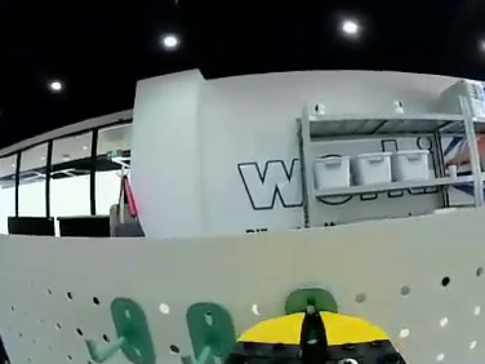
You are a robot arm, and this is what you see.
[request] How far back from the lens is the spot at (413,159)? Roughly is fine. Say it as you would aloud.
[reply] One hundred eighty-three centimetres
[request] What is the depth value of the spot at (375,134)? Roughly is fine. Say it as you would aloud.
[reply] Two hundred forty-two centimetres
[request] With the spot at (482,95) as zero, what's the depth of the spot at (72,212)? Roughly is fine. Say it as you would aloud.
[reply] One hundred fifty-four centimetres
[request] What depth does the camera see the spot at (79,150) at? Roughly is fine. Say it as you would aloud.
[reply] Three hundred fifty-five centimetres
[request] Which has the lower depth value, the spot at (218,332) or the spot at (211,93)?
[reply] The spot at (218,332)
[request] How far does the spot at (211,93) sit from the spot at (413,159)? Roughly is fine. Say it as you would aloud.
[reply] Two hundred nine centimetres
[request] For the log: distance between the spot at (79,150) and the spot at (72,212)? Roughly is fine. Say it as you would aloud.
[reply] Eighty-eight centimetres
